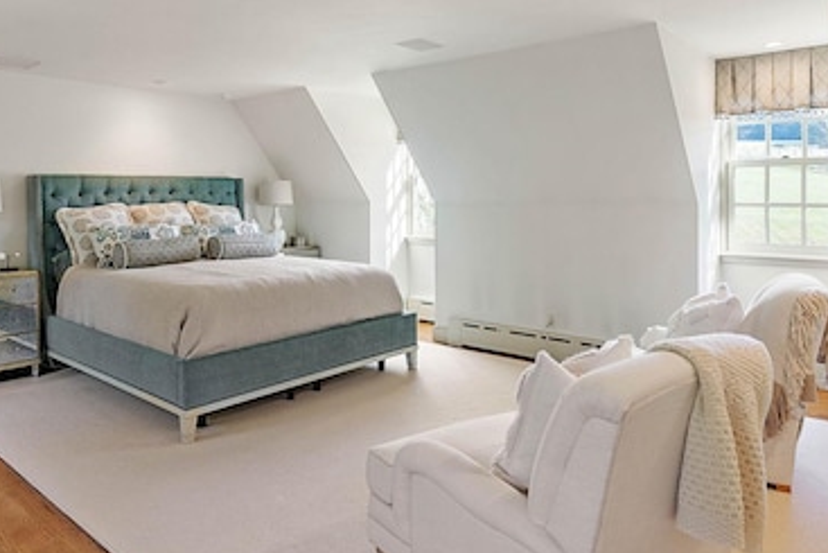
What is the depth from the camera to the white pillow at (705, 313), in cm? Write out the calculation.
Opposite edges: (668, 322), (744, 314)
Real size parallel to the image plane ≈ 32.6 cm
Size in pixels = √((744 - 668)² + (322 - 314)²) = 76 px
Focal length ≈ 660 px
Depth = focal length × real size / size in pixels = 660 × 32.6 / 76 = 283.1 cm
